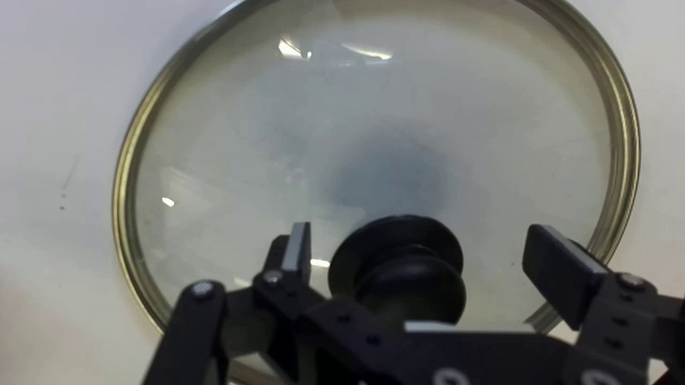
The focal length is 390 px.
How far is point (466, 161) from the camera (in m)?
0.19
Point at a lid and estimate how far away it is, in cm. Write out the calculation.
Pixel: (341, 113)
Edges: (119, 162), (638, 166)
Apparent size = sqrt((638 - 119)^2 + (166 - 162)^2) = 519 px
Real size: about 24.2 cm
Distance from the camera = focal length * real size / apparent size = 390 * 24.2 / 519 = 18.2 cm
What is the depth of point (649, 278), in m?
0.23
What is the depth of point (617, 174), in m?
0.20
